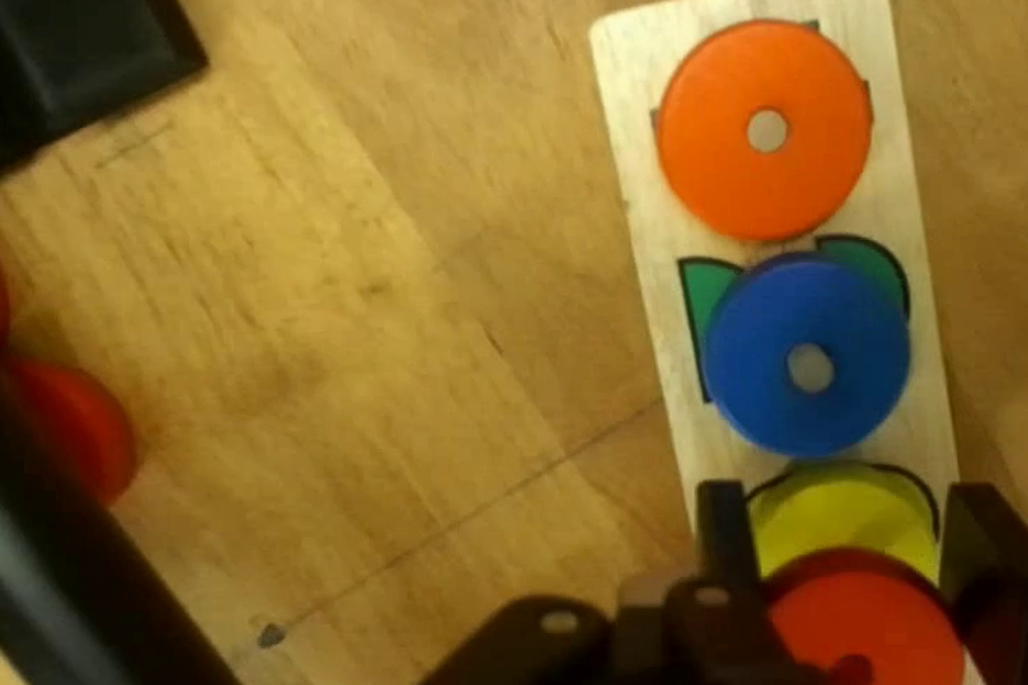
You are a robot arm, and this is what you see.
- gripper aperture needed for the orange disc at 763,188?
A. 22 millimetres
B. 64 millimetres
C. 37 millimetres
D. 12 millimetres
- C
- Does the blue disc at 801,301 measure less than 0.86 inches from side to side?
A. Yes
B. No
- B
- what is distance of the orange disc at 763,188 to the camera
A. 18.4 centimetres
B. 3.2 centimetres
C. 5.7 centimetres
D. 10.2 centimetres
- A
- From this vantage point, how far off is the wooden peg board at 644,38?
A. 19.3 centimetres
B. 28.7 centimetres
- A
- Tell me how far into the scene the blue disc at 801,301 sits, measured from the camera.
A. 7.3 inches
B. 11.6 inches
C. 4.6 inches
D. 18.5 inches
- A
